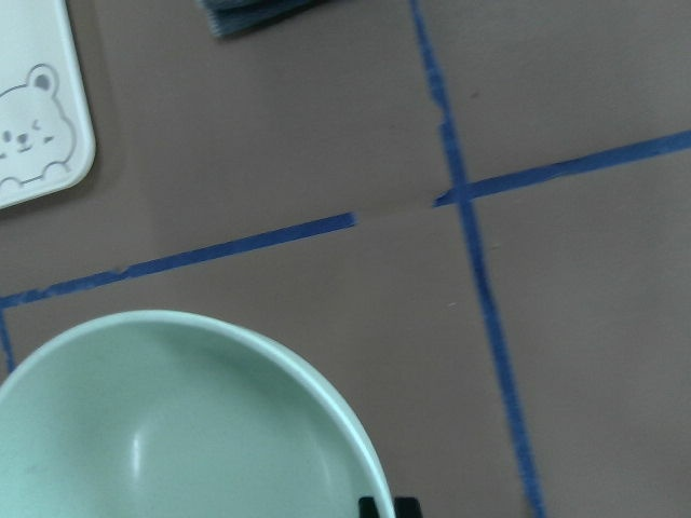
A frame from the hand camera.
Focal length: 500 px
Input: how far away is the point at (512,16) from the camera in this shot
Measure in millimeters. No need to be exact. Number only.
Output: 303
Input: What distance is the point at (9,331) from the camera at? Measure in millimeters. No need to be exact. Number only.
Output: 426
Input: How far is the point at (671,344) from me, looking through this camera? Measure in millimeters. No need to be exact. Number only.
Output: 288
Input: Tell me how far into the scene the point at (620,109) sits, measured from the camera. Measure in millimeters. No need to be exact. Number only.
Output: 289
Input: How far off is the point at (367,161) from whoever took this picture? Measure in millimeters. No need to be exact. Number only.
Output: 333
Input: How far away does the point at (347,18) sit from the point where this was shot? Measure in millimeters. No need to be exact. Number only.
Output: 331
